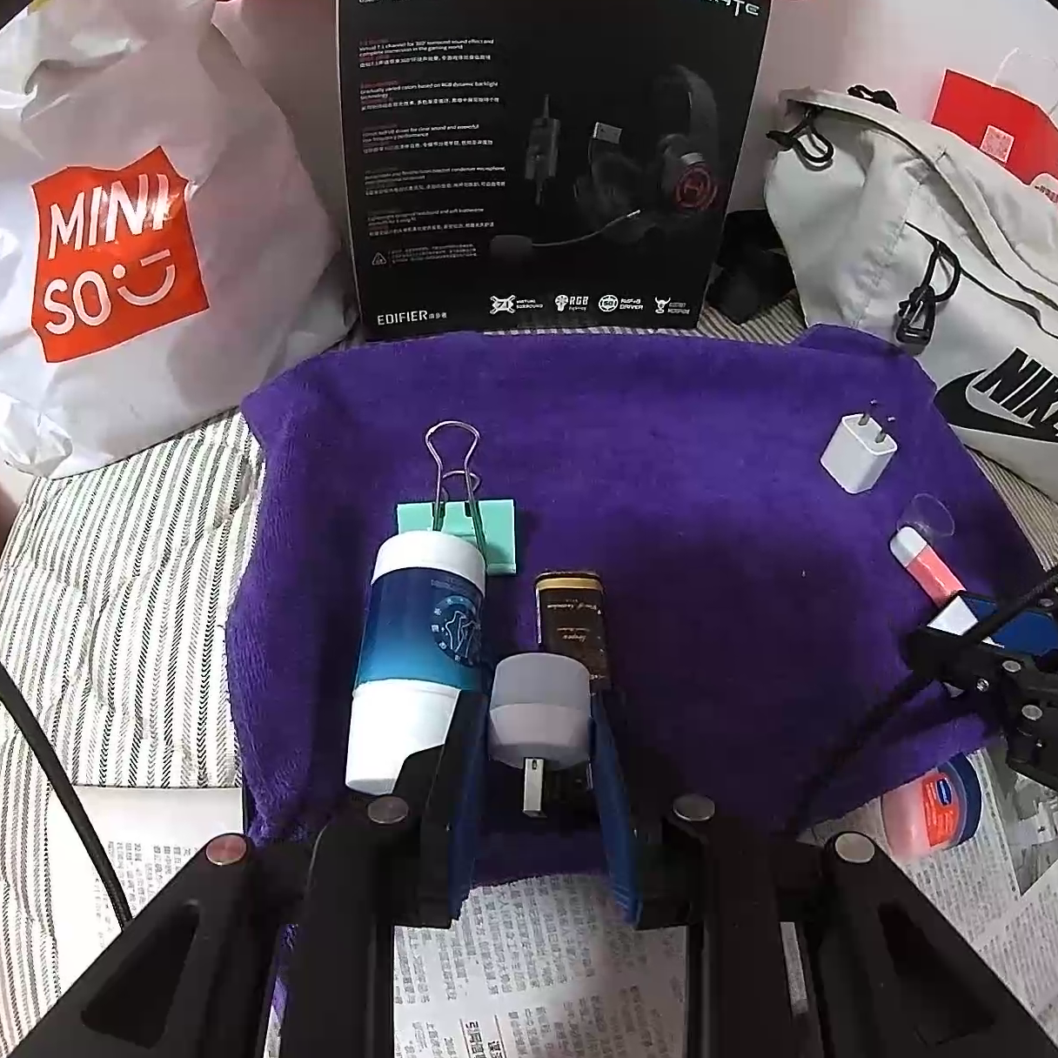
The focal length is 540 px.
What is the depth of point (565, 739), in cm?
10.6
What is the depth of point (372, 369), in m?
0.215
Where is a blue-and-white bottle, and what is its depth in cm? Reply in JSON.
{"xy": [420, 646], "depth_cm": 13.7}
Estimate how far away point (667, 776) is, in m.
0.089
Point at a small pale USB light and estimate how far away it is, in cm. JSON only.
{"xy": [538, 707], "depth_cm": 10.9}
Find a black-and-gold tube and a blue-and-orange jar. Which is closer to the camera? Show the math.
Black-and-gold tube: pixel (570, 616), depth ≈ 17.3 cm
Blue-and-orange jar: pixel (938, 807), depth ≈ 13.1 cm
Comparison: 13.1 < 17.3
Answer: blue-and-orange jar
